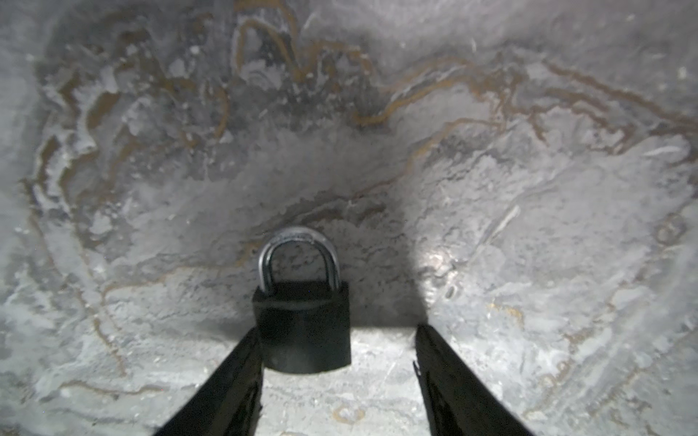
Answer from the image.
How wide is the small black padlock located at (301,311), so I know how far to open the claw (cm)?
3.2
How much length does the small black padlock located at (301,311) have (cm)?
4.8
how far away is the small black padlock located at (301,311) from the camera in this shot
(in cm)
7.8
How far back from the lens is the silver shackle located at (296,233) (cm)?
8.1
